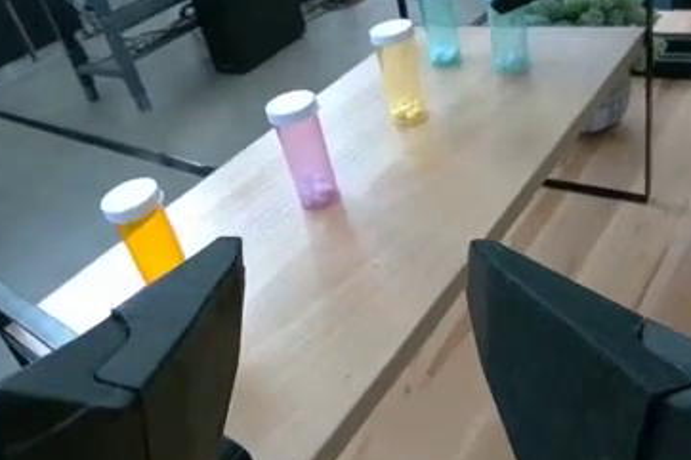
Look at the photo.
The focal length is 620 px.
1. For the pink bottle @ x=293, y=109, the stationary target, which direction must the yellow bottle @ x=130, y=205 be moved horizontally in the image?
Right.
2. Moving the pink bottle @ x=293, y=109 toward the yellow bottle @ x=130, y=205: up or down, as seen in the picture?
Down.
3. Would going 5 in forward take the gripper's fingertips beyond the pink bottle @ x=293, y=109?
No.
